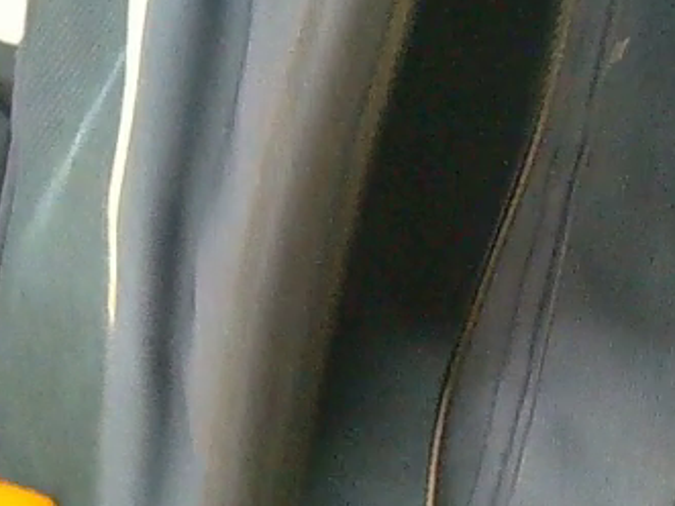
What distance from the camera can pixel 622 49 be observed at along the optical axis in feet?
0.40

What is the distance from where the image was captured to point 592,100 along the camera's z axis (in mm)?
124

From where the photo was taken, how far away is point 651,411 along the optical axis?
125 millimetres

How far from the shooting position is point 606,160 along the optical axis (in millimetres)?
125

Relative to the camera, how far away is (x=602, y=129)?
0.12 meters

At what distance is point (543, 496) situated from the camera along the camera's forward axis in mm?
131

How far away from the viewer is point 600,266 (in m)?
0.13

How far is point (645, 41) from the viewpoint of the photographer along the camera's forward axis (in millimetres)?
121

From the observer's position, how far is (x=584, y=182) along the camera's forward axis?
0.413ft
